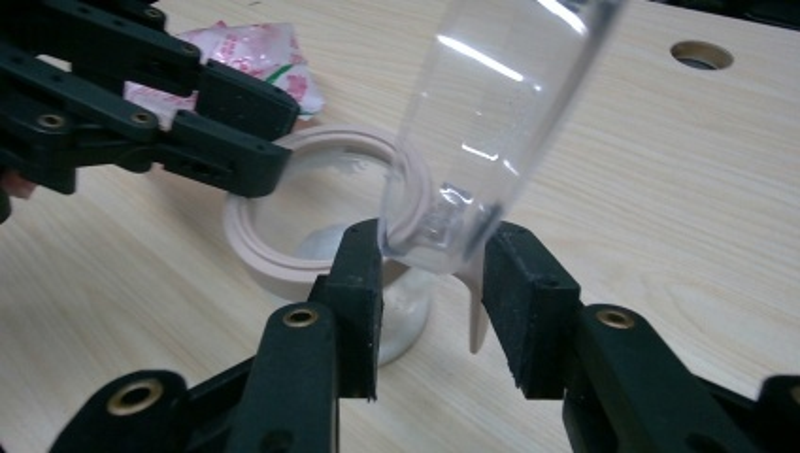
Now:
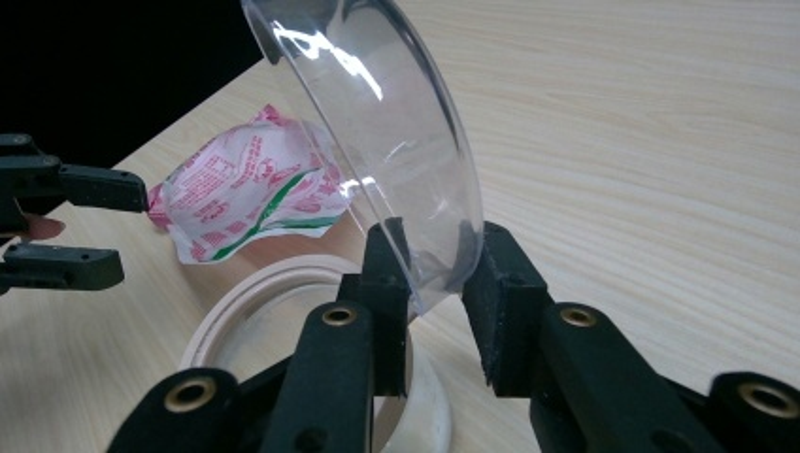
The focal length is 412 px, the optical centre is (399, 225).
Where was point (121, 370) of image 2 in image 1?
[75, 249]
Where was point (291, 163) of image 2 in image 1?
[269, 63]
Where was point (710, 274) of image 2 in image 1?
[600, 175]
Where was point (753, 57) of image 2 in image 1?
[630, 40]
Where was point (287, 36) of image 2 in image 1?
moved
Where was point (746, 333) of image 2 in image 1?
[620, 209]
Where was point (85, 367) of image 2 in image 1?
[26, 247]
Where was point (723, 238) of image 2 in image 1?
[608, 153]
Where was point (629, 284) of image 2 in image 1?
[546, 179]
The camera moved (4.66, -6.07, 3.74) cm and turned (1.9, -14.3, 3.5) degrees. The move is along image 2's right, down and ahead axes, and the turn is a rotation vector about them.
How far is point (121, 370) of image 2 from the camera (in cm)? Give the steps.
Match in image 1: (75, 249)
Lens distortion: small
With the camera's turn undone = (75, 249) rotated by (-1.9, 14.3, -3.5) degrees = (218, 273)
Parallax in x = 218 − 121 = 97 px
Pixels from centre = 218 − 399 = -181 px
Depth = (focal length × move right − pixels from centre × move ahead) ÷ parallax = (412 × 4.66 − (-181) × 3.74) ÷ 97 = (1919.92 − (-676.94)) ÷ 97 = 2596.86 ÷ 97 = 26.8 cm
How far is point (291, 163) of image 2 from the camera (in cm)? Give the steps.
Match in image 1: (269, 63)
Lens distortion: small
With the camera's turn undone = (269, 63) rotated by (-1.9, 14.3, -3.5) degrees = (368, 90)
Parallax in x = 368 − 291 = 77 px
Pixels from centre = 368 − 399 = -31 px
Depth = (focal length × move right − pixels from centre × move ahead) ÷ parallax = (412 × 4.66 − (-31) × 3.74) ÷ 77 = (1919.92 − (-115.94)) ÷ 77 = 2035.86 ÷ 77 = 26.4 cm
